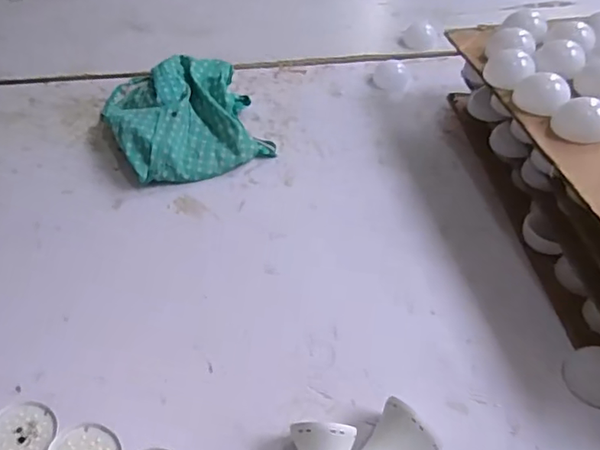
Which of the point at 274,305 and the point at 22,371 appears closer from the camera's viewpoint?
the point at 22,371

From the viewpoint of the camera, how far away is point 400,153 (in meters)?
0.897

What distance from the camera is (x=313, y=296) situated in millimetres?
720

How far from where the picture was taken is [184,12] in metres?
1.312

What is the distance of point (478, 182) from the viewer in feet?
2.864

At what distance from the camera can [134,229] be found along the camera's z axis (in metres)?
0.761

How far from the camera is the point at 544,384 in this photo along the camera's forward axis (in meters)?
0.662

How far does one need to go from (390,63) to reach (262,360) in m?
0.655

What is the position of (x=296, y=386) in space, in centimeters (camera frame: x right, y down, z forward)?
(-0.6, 18.5, 62.9)

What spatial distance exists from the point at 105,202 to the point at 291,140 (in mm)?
326

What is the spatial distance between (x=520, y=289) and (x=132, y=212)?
53.6 centimetres

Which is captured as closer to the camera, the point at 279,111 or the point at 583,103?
the point at 583,103

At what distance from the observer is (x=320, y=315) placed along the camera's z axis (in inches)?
27.53

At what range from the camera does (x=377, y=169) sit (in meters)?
0.867

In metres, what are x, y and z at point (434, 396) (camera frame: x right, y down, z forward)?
(0.145, 0.189, 0.634)

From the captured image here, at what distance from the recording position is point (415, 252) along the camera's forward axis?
76.8 centimetres

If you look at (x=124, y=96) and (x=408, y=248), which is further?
(x=124, y=96)

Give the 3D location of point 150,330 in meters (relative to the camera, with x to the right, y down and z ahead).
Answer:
(-0.184, 0.131, 0.654)

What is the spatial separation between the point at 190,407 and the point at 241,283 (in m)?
0.182

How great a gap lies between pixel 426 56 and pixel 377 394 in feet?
2.470

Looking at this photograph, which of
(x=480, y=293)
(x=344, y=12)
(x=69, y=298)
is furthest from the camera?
(x=344, y=12)

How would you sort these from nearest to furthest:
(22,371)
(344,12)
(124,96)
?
(22,371), (124,96), (344,12)

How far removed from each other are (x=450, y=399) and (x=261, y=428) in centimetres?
21.1
